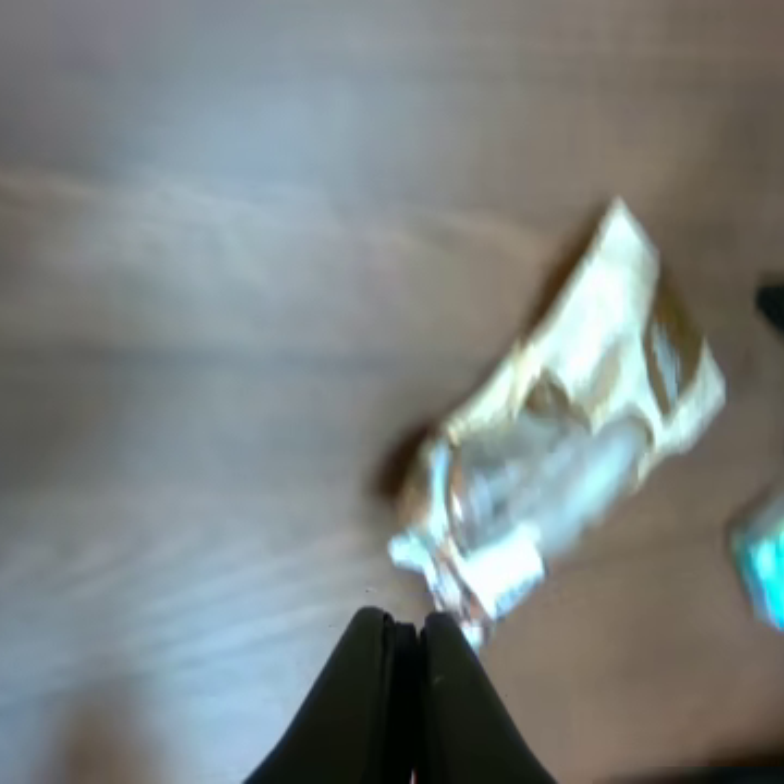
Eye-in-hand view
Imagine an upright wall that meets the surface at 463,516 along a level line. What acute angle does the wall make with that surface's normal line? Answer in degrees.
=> 4°.
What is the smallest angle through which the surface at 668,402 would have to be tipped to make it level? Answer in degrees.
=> 22°.
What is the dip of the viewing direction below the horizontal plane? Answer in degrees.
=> 66°.
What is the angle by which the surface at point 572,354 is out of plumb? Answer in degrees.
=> 61°.
